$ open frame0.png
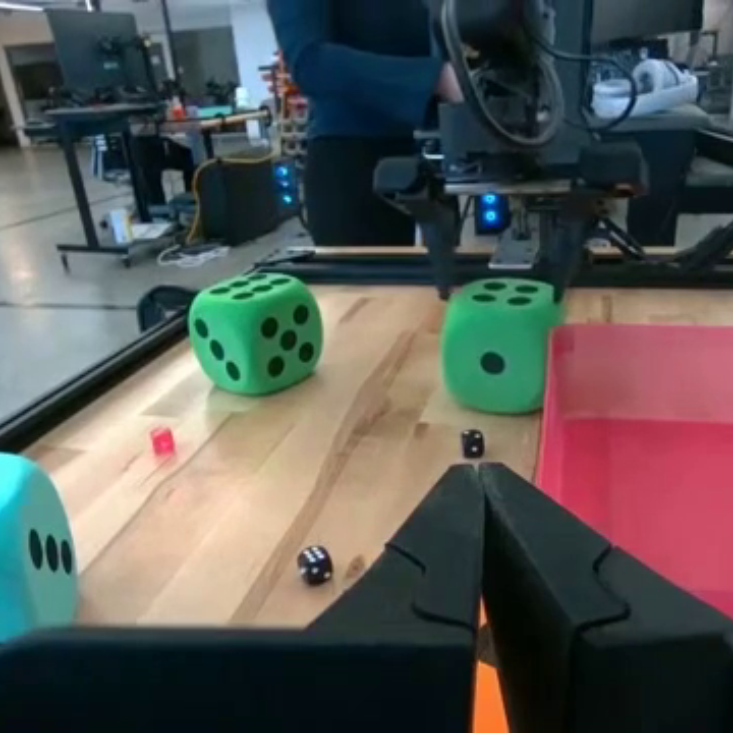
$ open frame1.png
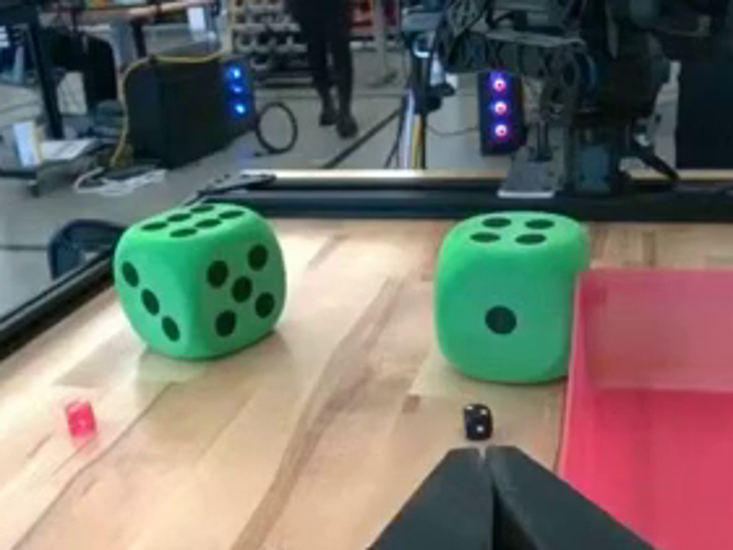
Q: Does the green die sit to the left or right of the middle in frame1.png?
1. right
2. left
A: 2. left
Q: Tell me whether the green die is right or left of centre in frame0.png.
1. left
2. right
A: 1. left
